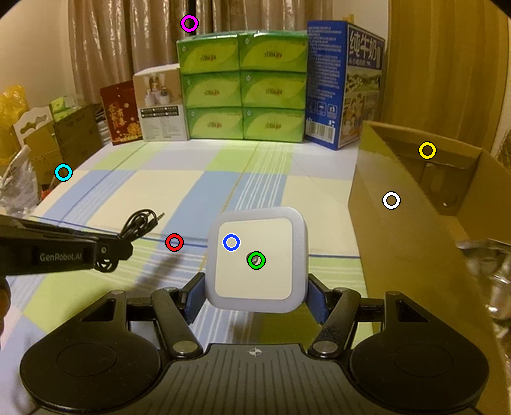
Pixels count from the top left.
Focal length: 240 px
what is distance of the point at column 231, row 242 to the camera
0.135 m
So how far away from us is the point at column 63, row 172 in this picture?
0.859 m
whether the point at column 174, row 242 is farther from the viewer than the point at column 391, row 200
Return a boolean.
True
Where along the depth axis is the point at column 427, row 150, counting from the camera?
0.240 m
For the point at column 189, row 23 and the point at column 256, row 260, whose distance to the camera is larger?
The point at column 189, row 23
